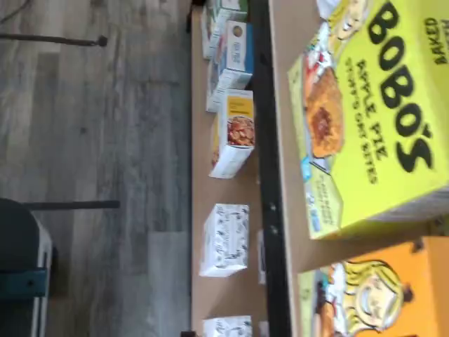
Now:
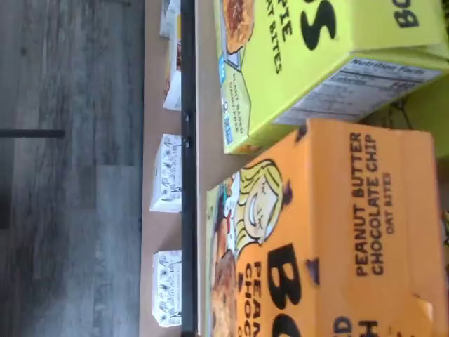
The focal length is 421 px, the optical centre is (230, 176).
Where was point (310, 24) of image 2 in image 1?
[406, 153]
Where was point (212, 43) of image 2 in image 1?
[293, 144]
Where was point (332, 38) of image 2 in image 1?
[430, 168]
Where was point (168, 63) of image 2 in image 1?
[217, 137]
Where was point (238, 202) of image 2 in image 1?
[345, 291]
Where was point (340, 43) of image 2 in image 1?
[438, 173]
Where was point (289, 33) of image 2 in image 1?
[383, 155]
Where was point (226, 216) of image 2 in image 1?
[329, 301]
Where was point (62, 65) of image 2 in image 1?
[118, 141]
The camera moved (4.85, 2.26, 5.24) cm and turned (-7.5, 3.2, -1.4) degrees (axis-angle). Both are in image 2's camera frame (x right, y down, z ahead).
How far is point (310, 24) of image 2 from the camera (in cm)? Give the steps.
Same point in image 1: (406, 153)
Lens distortion: small
Without the rotation = (406, 153) rotated by (7.5, -3.2, 1.4) degrees = (383, 102)
Disparity in y = 102 − 24 = 78 px
Pixels from centre = 102 − 176 = -74 px
Depth = (focal length × move down − pixels from centre × move ahead) ÷ disparity = (421 × 2.26 − (-74) × 5.24) ÷ 78 = (951.46 − (-387.76)) ÷ 78 = 1339.22 ÷ 78 = 17.2 cm
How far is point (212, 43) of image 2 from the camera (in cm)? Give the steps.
Same point in image 1: (293, 144)
Lens distortion: small
Without the rotation = (293, 144) rotated by (7.5, -3.2, 1.4) degrees = (271, 89)
Disparity in x = 271 − 212 = 59 px
Pixels from centre = 271 − 230 = 41 px
Depth = (focal length × move right − pixels from centre × move ahead) ÷ disparity = (421 × 4.85 − 41 × 5.24) ÷ 59 = (2041.85 − 214.84) ÷ 59 = 1827.01 ÷ 59 = 31.0 cm
